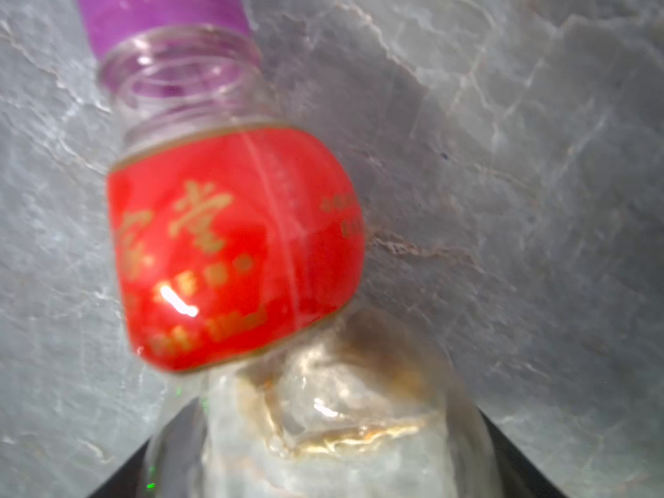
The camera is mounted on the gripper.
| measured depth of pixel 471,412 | 8.4 centimetres |
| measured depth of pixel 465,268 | 9.4 centimetres |
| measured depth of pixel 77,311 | 11.3 centimetres |
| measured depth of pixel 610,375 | 9.8 centimetres |
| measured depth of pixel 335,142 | 8.8 centimetres |
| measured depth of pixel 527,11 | 7.6 centimetres |
